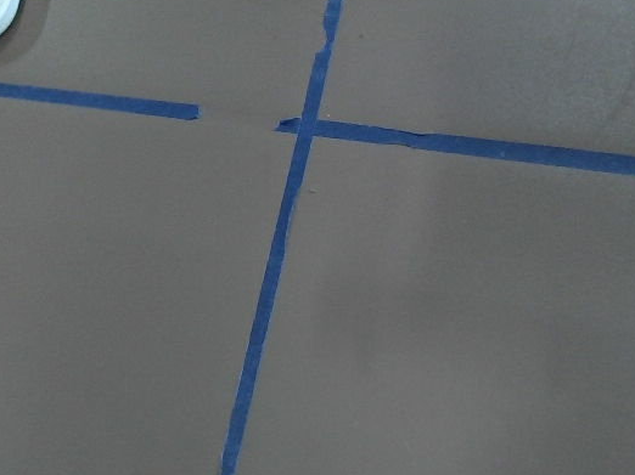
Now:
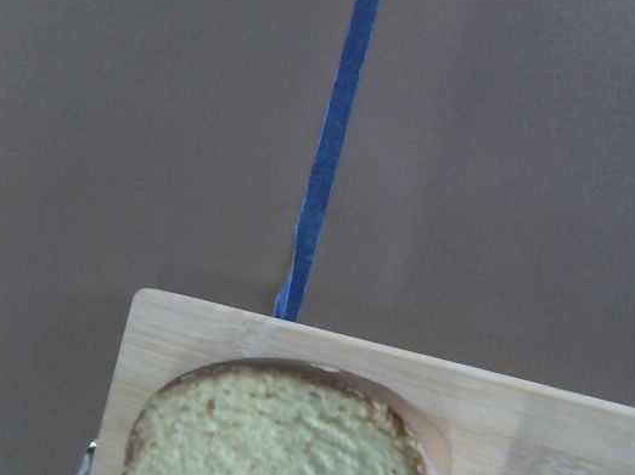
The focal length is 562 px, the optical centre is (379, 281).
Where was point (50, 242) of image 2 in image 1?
[50, 453]
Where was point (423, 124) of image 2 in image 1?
[305, 386]
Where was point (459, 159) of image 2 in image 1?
[327, 413]
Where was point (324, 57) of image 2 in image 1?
[239, 333]
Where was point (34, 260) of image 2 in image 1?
[39, 466]
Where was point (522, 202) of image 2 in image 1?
[367, 445]
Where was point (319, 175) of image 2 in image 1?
[237, 417]
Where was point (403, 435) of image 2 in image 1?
out of view
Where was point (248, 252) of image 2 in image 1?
[190, 469]
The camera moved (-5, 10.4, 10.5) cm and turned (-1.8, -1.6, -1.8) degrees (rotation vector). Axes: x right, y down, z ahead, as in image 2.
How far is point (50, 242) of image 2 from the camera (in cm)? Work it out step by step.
Same point in image 1: (50, 453)
Lens distortion: small
Corrected for the turn = (50, 453) rotated by (1.8, 1.6, 1.8) degrees = (69, 421)
Disparity in y = 421 - 242 = 179 px
Pixels from centre = 421 - 281 = 140 px
Depth = (focal length * move down - pixels from centre * move ahead) / disparity = (562 * 10.4 - 140 * 10.5) / 179 = (5844.8 - 1470) / 179 = 4374.8 / 179 = 24.4 cm
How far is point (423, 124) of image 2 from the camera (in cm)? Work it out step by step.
Same point in image 1: (305, 386)
Lens distortion: small
Corrected for the turn = (305, 386) rotated by (1.8, 1.6, 1.8) degrees = (318, 365)
Disparity in y = 365 - 124 = 241 px
Pixels from centre = 365 - 281 = 84 px
Depth = (focal length * move down - pixels from centre * move ahead) / disparity = (562 * 10.4 - 84 * 10.5) / 241 = (5844.8 - 882) / 241 = 4962.8 / 241 = 20.6 cm
